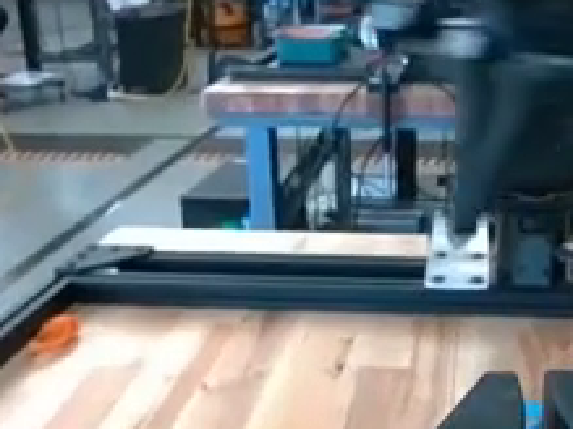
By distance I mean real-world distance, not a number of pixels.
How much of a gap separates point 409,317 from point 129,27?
514.4 centimetres

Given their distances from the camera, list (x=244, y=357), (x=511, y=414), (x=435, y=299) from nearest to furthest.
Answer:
(x=511, y=414) < (x=244, y=357) < (x=435, y=299)

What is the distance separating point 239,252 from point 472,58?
0.428m

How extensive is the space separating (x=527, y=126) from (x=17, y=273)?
3.069 meters

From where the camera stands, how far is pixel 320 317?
65.1 cm

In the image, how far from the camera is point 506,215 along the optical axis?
24.62 inches

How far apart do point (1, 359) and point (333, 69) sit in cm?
130.5

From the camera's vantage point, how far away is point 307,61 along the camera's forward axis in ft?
6.264

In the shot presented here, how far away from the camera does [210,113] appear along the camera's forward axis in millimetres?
1750

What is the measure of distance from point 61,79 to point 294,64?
4.015 m

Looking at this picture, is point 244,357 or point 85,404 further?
point 244,357

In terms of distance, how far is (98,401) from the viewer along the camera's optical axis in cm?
56.0

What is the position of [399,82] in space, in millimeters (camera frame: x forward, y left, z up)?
(1661, -223, 257)

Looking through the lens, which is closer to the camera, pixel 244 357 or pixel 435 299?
pixel 244 357

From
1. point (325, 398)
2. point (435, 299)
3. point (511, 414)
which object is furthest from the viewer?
point (435, 299)

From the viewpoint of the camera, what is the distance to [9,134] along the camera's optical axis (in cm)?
526.3

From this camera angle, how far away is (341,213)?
102.74 inches

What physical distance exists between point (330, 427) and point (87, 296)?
0.280 meters

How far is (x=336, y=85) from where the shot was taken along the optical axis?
172.2 cm

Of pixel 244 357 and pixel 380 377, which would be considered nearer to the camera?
pixel 380 377

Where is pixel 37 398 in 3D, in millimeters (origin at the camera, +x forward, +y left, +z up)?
(570, 153, -117)

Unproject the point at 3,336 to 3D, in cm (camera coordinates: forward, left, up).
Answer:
(62.1, 18.7, -8.4)

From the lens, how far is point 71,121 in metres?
5.455
